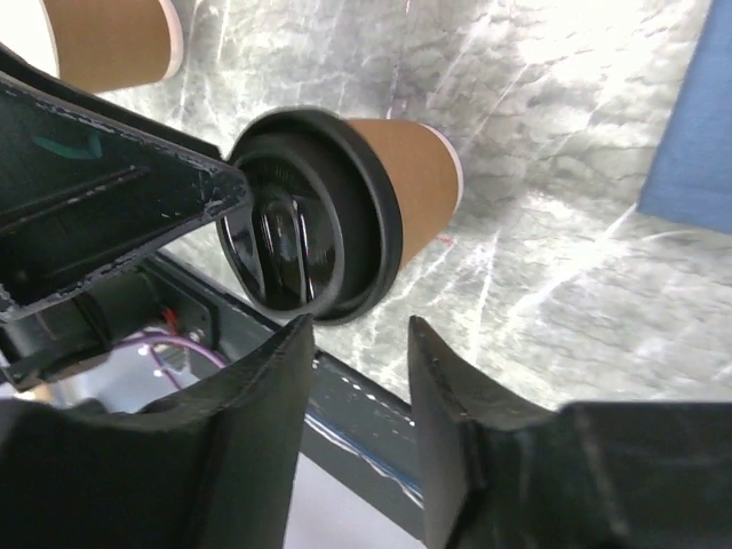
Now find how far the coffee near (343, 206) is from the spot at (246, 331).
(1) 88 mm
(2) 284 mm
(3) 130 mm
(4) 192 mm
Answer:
2
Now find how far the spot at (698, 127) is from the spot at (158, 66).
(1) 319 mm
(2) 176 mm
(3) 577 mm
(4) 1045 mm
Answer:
1
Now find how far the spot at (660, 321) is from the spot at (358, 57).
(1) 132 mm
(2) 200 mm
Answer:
2
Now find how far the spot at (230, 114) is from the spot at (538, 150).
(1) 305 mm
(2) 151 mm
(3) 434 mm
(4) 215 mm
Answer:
4
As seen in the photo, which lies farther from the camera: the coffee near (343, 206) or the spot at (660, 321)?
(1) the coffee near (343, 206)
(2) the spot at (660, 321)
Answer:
2
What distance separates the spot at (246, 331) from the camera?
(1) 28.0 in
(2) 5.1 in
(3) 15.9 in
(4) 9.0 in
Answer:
3
